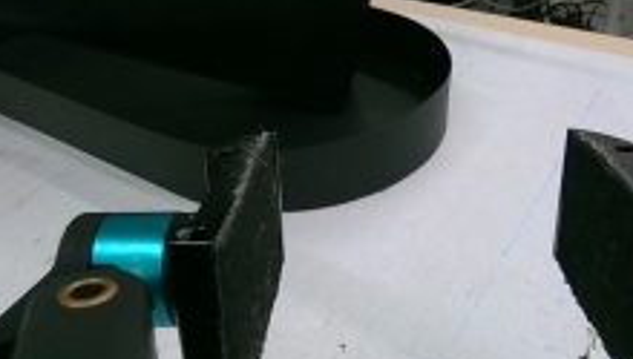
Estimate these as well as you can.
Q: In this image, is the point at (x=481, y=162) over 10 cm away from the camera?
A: yes
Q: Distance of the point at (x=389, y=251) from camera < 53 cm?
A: yes
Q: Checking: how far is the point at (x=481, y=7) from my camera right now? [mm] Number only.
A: 1704
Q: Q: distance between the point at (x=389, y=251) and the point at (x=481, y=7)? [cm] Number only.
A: 162
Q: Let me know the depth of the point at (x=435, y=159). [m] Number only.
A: 0.27
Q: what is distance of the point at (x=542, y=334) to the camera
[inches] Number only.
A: 7
